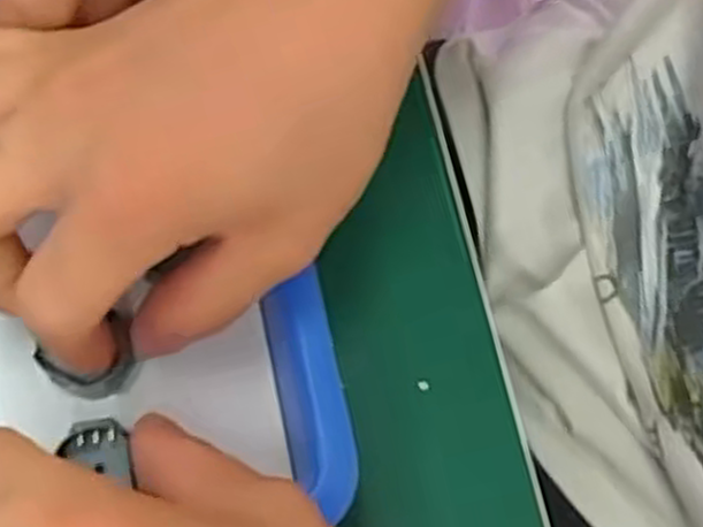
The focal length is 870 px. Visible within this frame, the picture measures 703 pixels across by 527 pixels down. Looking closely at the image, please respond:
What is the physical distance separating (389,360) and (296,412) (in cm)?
3.5

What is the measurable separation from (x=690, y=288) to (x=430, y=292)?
0.362ft

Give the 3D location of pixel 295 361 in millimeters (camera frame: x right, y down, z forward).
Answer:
(-16, 28, 245)

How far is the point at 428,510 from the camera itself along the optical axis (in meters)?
0.25

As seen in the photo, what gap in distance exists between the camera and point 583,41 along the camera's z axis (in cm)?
37.1

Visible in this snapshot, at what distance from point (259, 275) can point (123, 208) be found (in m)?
0.04

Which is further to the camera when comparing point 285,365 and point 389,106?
point 285,365

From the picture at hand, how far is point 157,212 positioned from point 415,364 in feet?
0.35

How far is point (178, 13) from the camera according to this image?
195 mm

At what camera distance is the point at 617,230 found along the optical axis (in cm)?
34.0

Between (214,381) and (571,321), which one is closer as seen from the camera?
(214,381)

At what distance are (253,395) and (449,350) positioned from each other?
2.39 inches

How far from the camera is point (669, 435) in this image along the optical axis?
0.31m

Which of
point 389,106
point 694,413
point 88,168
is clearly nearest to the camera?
point 88,168

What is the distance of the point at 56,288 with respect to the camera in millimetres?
189

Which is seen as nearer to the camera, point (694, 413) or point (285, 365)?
point (285, 365)

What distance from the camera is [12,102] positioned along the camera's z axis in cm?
20.0

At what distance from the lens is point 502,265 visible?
35.9cm

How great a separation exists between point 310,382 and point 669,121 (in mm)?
185

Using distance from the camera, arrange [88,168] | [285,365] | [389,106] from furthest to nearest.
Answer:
1. [285,365]
2. [389,106]
3. [88,168]

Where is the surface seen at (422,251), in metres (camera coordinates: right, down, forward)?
(0.021, -0.004, 0.266)

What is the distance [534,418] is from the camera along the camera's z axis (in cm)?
35.7

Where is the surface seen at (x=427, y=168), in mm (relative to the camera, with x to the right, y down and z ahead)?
(23, -28, 264)
